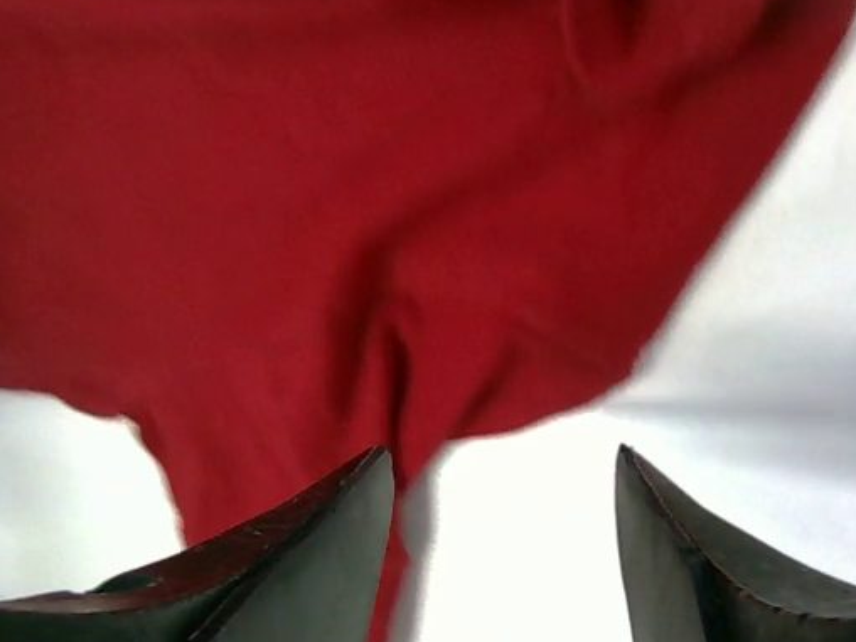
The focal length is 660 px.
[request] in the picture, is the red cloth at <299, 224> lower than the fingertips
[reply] No.
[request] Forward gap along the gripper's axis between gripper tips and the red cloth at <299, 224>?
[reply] I'd say 0.083m.
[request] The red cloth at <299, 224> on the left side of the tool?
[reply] Yes.
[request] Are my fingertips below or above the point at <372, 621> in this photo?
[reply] The fingertips appear above the point at <372, 621> in the photo.
